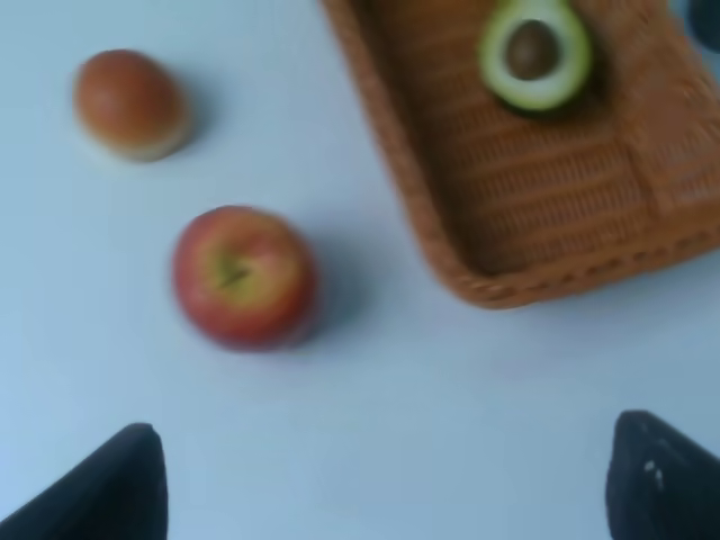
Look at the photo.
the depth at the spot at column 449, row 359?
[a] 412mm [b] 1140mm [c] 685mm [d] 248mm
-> [a] 412mm
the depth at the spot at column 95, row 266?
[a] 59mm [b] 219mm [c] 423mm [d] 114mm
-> [c] 423mm
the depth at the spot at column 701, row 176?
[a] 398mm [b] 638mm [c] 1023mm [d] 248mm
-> [a] 398mm
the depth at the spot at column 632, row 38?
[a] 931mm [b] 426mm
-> [b] 426mm
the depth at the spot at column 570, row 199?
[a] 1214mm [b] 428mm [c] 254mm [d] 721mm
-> [b] 428mm
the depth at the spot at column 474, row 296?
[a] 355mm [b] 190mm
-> [a] 355mm
